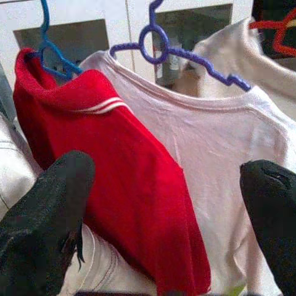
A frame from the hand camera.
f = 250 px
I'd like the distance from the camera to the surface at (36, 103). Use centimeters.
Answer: 30.5
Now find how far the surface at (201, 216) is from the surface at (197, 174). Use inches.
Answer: 2.8
